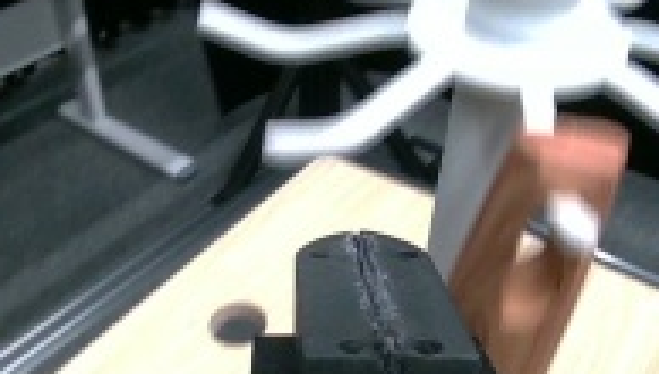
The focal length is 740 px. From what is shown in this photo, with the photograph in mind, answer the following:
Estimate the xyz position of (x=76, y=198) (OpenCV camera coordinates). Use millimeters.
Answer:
(-628, 30, 1801)

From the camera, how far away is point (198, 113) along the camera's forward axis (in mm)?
2105

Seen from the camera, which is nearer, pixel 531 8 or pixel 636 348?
pixel 531 8

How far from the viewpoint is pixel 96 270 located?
1.61 meters

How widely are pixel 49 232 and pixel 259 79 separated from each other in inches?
24.75

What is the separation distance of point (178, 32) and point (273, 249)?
1.94 meters

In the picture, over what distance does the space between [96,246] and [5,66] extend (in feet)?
1.73

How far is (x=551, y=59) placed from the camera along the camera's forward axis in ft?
0.44

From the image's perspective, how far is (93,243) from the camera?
1.68 meters

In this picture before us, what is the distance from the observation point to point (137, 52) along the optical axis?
2.38 m

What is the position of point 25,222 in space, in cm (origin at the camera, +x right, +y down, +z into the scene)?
(-73.0, 8.6, 173.1)

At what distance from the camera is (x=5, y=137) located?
6.579 ft

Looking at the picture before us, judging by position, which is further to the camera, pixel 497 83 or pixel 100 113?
pixel 100 113

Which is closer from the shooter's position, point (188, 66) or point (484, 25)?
point (484, 25)

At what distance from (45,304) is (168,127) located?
2.231ft

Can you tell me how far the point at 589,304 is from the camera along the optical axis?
645 millimetres

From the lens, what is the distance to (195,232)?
171.1 cm
